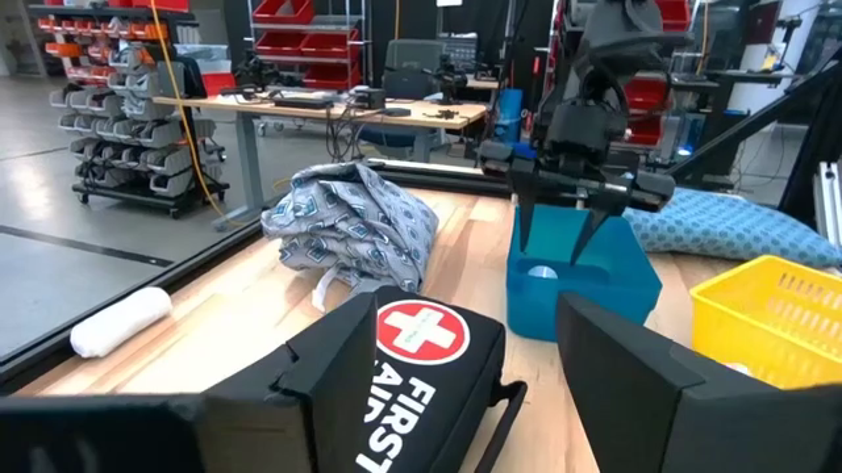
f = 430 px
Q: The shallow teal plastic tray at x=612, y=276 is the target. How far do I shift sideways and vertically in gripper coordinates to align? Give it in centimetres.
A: 20.1 centimetres to the right and 14.8 centimetres down.
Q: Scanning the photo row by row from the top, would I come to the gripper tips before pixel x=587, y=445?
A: Yes.
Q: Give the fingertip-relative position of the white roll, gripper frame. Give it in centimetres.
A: 26.8 centimetres to the left, 13.0 centimetres down and 20.5 centimetres forward.
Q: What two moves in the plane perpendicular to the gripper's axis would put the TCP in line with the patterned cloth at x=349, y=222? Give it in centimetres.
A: 8.8 centimetres to the left and 7.5 centimetres down.
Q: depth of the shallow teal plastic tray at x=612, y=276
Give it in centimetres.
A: 48.1 centimetres.
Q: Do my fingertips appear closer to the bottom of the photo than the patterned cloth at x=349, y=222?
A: Yes.
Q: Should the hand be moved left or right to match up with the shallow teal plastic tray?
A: Right.
